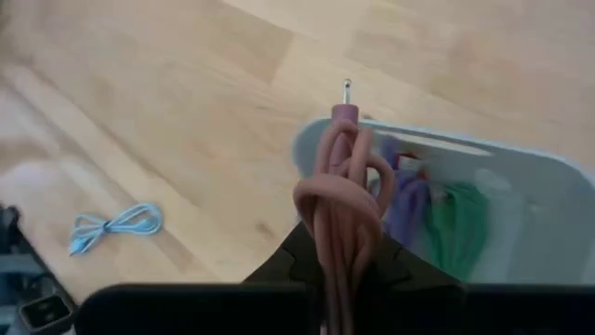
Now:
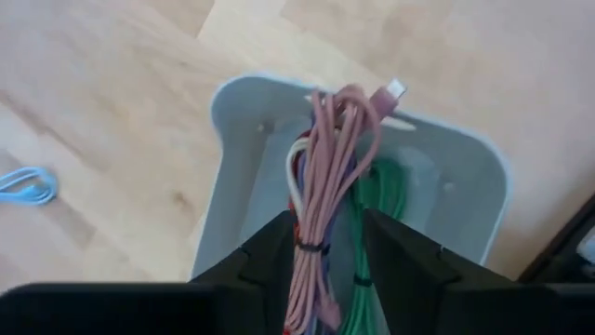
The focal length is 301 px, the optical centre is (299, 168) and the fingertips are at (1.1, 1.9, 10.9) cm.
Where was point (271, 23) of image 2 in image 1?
[338, 65]
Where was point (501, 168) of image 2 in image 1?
[590, 187]
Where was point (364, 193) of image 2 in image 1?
[440, 218]
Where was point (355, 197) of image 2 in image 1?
[430, 222]
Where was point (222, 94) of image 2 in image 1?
[303, 136]
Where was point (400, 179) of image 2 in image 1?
[480, 202]
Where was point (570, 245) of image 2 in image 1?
out of view
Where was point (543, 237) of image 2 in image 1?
out of view
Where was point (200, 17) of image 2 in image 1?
[273, 65]
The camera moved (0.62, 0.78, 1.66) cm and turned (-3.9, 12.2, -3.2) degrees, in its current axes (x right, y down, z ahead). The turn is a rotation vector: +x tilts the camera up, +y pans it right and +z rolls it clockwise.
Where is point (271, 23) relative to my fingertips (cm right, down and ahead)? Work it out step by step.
Match in image 1: (338, 65)
Lens distortion: small
Without the rotation = (338, 65) rotated by (3.9, -12.2, 3.2) degrees = (280, 43)
Parallax in y = 43 - 23 = 20 px
Pixels from centre = 43 - 168 = -125 px
Depth = (focal length × move down - pixels from centre × move ahead) / parallax = (301 × 0.78 - (-125) × 1.66) / 20 = (234.78 - (-207.5)) / 20 = 442.28 / 20 = 22.1 cm
Right of the camera = (x - centre x) × depth / focal length = (271 - 299) × 22.1 / 301 = -2.1 cm
Down from the camera = (y - centre y) × depth / focal length = (23 - 168) × 22.1 / 301 = -10.6 cm
Offset = (right, down, depth) - fingertips = (-2.1, -10.6, 22.1) - (1.1, 1.9, 10.9) = (-3.2, -12.5, 11.2) cm
Between the fingers? no
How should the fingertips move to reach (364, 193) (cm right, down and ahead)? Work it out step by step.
Match in image 1: (440, 218)
Lens distortion: small
Without the rotation = (440, 218) rotated by (3.9, -12.2, 3.2) degrees = (365, 200)
Parallax in y = 200 - 193 = 7 px, too small to triangulate
Depth by eye ≈ 19.1 cm
Right of the camera = (x - centre x) × depth / focal length = (364 - 299) × 19.1 / 301 = 4.1 cm
Down from the camera = (y - centre y) × depth / focal length = (193 - 168) × 19.1 / 301 = 1.6 cm
Offset = (right, down, depth) - fingertips = (4.1, 1.6, 19.1) - (1.1, 1.9, 10.9) = (3.0, -0.3, 8.2) cm
Between the fingers? no
